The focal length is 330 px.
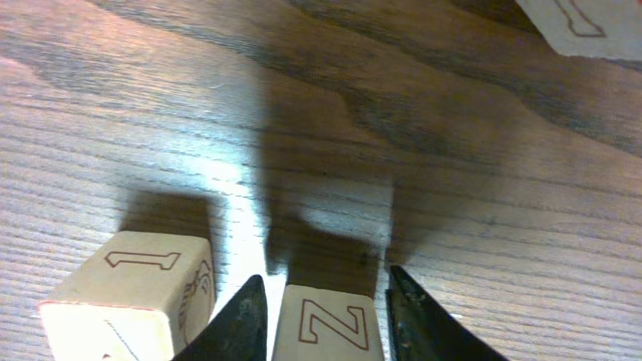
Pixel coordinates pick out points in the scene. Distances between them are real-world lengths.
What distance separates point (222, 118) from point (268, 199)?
26 mm

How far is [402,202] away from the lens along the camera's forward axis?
0.304 feet

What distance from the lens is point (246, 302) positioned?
0.251ft

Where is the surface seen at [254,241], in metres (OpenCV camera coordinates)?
(-0.019, 0.019, 0.099)

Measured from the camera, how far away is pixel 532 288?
4.03 inches

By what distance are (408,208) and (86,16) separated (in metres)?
0.096

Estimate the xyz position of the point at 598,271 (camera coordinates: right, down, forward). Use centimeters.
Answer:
(8.7, 2.9, 9.9)

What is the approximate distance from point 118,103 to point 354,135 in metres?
0.063

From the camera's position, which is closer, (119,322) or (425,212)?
(119,322)

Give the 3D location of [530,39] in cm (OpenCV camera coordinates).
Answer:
(5.0, -3.3, 7.6)

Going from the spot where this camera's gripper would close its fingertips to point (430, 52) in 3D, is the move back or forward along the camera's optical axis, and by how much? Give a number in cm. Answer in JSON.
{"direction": "back", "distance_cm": 1.7}

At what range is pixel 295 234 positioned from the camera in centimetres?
9.8

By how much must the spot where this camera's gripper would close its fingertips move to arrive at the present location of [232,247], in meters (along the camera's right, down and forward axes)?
(-0.026, -0.014, 0.005)

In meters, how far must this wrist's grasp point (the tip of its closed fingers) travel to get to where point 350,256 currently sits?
0.016

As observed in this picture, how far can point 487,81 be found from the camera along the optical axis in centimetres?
8.0

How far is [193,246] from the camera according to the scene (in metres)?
0.094

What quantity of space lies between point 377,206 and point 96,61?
8.3 cm

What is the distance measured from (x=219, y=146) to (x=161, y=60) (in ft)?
0.083

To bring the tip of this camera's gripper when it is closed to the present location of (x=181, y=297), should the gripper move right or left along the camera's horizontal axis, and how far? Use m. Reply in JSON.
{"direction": "left", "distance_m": 0.033}

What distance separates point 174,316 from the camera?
7.6 cm

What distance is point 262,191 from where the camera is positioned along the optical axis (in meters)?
0.093

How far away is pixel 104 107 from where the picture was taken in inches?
3.36

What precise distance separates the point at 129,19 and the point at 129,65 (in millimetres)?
11
